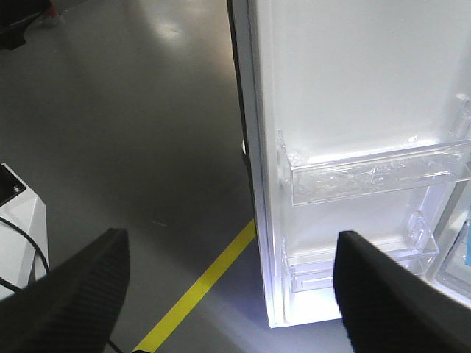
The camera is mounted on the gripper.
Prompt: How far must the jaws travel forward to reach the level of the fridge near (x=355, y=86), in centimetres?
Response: roughly 39.4 centimetres

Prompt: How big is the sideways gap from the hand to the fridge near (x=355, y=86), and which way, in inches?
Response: right: 6.7 inches

